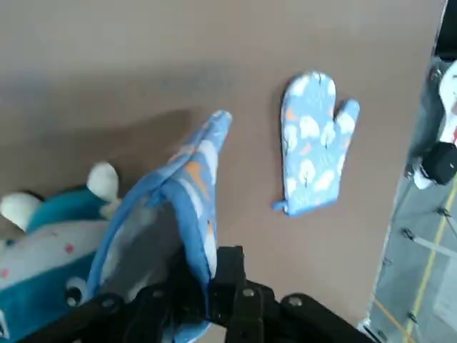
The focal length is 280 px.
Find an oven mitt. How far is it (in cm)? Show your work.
Location: (316, 135)
Edges: (293, 215), (328, 76)
Size in the image = √((328 − 293)² + (215 − 76)²) = 143 px
True size ≈ 25.8 cm
Distance = focal length × true size / size in the image = 280 × 25.8 / 143 = 50.5 cm
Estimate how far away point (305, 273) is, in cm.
65.8
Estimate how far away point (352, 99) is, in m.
0.506
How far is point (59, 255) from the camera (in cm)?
21.9
